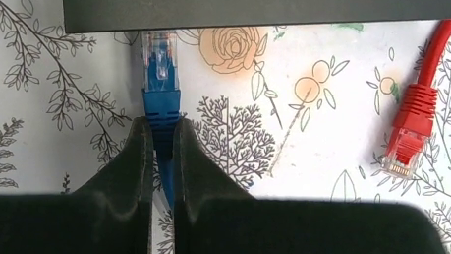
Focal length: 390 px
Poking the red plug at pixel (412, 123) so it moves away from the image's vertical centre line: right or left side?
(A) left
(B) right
A
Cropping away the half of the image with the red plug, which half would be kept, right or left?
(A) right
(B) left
B
